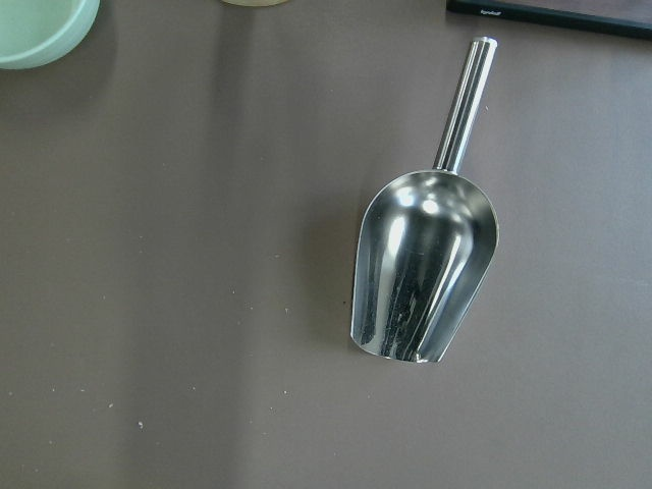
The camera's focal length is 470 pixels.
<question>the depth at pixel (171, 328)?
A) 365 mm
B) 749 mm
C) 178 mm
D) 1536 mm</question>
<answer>A)</answer>
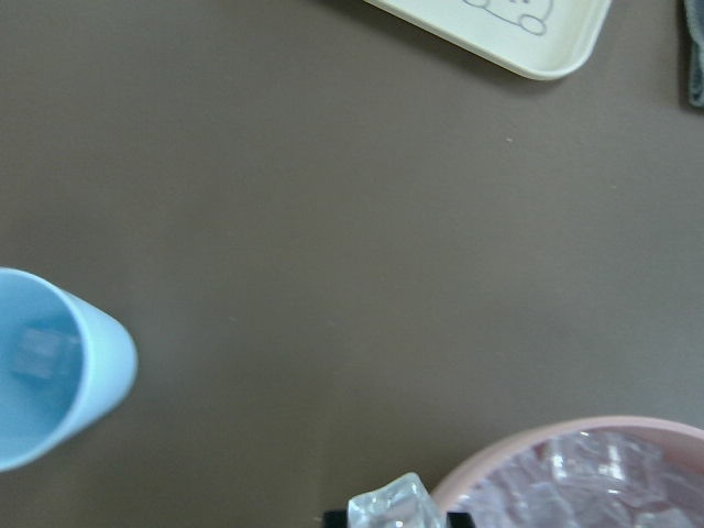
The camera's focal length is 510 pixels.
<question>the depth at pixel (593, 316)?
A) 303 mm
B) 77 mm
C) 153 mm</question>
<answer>A)</answer>
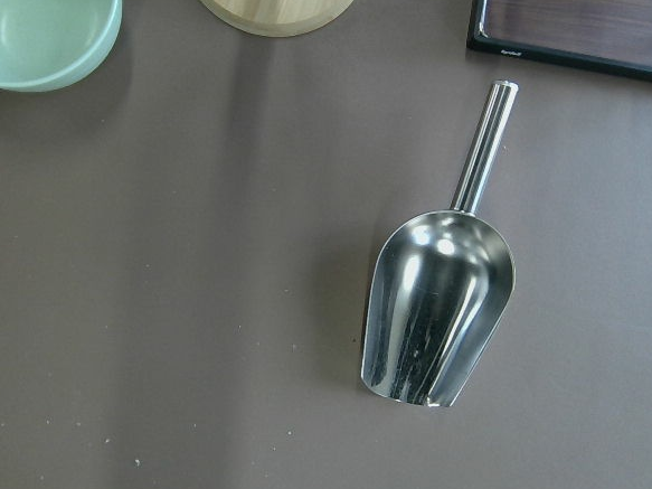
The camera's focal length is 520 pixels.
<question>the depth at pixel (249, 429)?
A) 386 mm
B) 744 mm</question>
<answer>A)</answer>
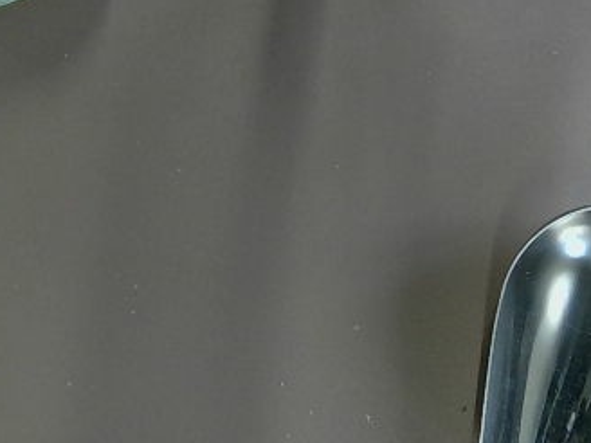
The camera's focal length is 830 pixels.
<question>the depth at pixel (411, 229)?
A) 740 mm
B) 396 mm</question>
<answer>B)</answer>
